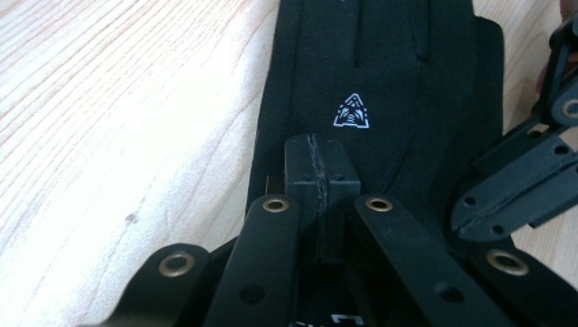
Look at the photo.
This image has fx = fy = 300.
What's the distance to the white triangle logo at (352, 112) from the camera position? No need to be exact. 12 centimetres
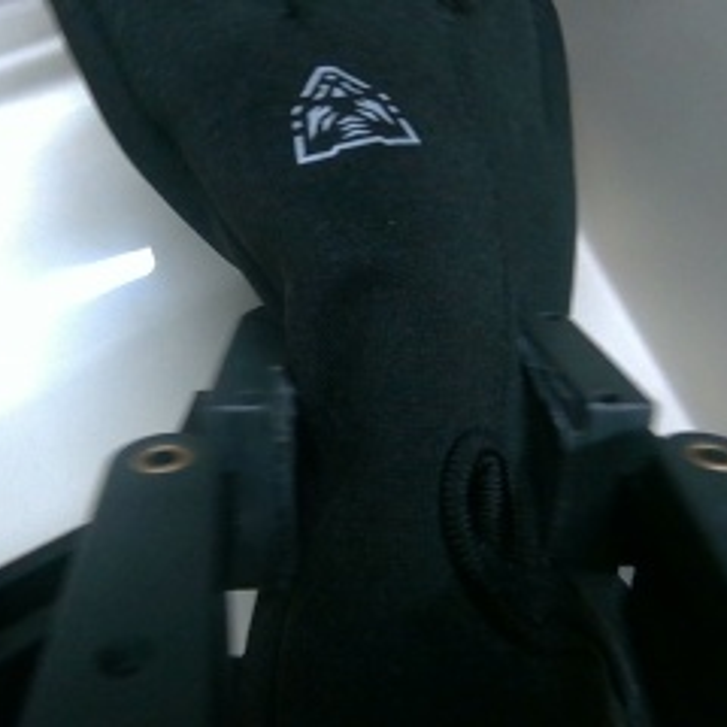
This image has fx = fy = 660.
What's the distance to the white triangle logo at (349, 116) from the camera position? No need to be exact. 10 centimetres
